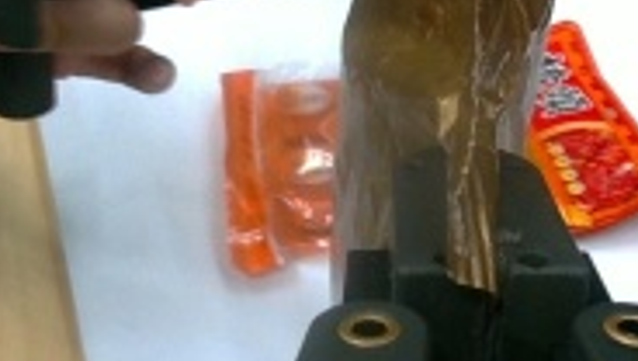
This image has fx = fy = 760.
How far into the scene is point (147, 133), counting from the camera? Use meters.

approximately 0.504 meters

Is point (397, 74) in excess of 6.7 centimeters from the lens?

yes

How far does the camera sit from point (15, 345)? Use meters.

approximately 0.405 meters

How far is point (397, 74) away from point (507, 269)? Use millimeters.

approximately 41 millimeters

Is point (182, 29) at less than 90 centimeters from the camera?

yes

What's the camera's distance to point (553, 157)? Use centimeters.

approximately 44.7 centimeters

